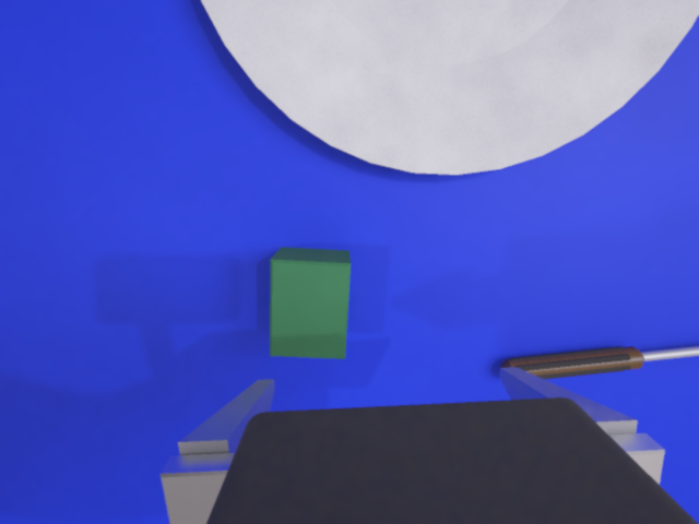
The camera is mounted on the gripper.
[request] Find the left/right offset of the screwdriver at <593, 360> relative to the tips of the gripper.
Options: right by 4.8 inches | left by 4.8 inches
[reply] right by 4.8 inches
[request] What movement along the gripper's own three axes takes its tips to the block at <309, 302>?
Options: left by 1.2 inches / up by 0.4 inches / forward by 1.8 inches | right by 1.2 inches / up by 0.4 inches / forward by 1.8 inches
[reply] left by 1.2 inches / up by 0.4 inches / forward by 1.8 inches
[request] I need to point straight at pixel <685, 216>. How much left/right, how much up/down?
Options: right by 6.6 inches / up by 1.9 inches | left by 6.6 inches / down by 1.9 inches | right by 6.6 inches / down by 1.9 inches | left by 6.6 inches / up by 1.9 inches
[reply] right by 6.6 inches / up by 1.9 inches
